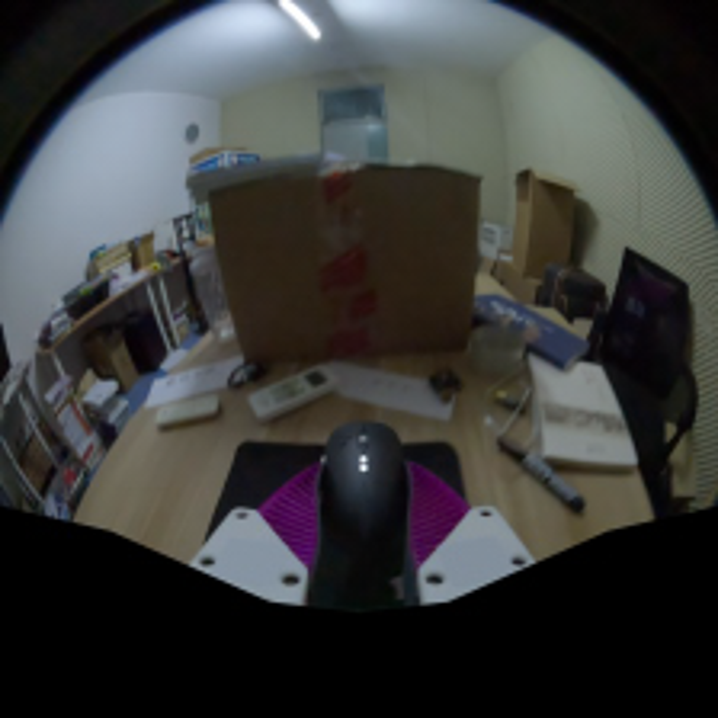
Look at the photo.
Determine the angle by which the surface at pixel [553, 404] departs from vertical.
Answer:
89 degrees
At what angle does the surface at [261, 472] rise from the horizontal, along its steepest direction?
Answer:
1 degree
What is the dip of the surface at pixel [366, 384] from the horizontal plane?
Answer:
0 degrees
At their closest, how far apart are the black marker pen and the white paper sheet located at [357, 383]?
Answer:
7.5 cm
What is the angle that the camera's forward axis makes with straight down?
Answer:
57 degrees
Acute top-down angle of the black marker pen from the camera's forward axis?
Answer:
26 degrees
